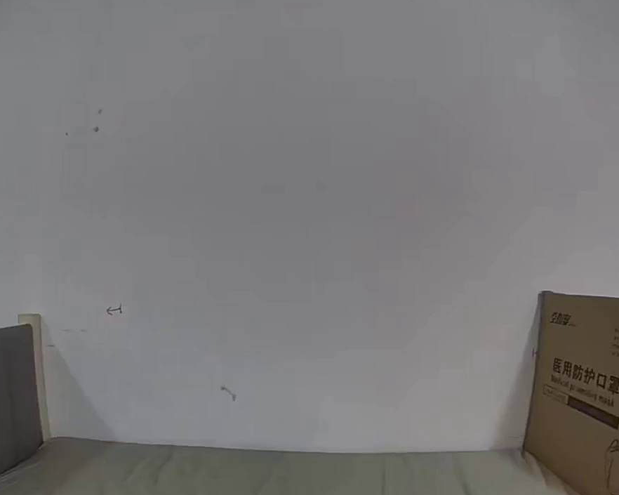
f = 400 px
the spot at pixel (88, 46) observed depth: 43.9 inches.
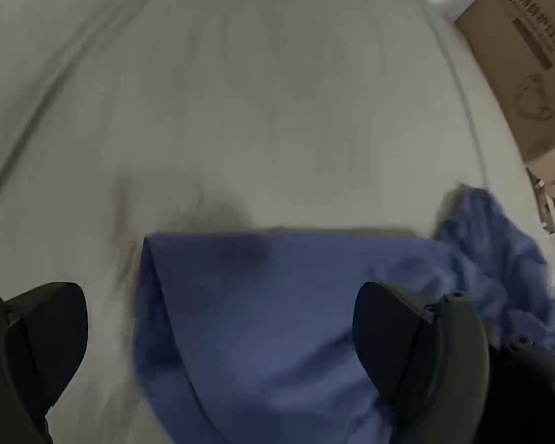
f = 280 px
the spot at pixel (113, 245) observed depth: 4.6 inches.
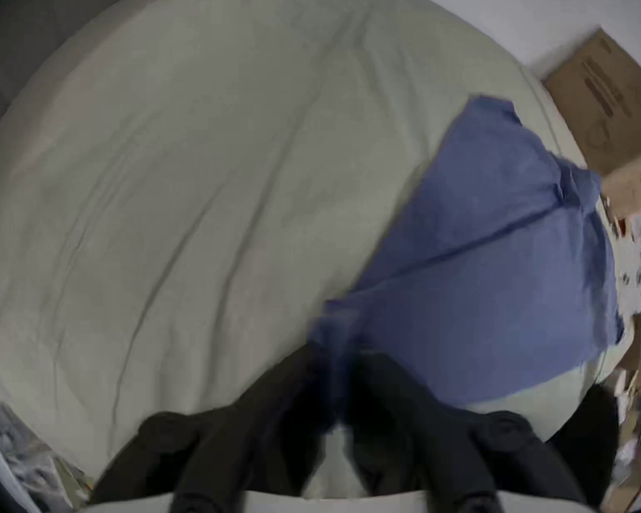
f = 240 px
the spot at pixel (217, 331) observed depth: 4.1 inches.
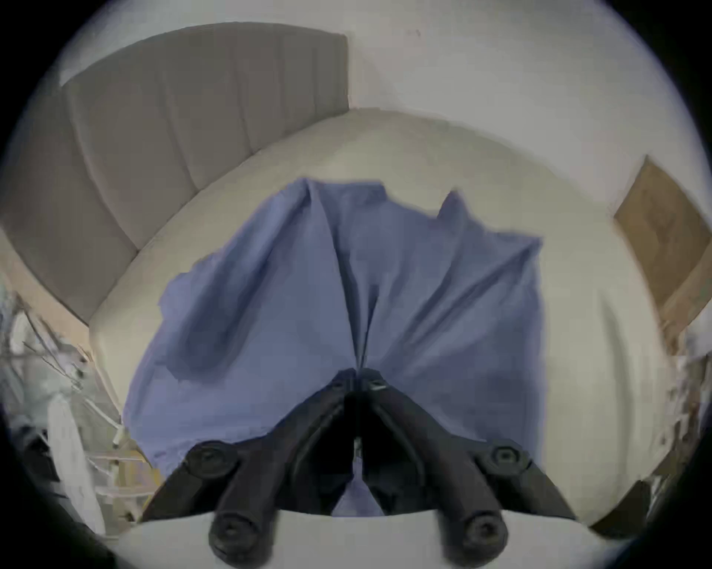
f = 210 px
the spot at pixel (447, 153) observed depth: 16.0 inches.
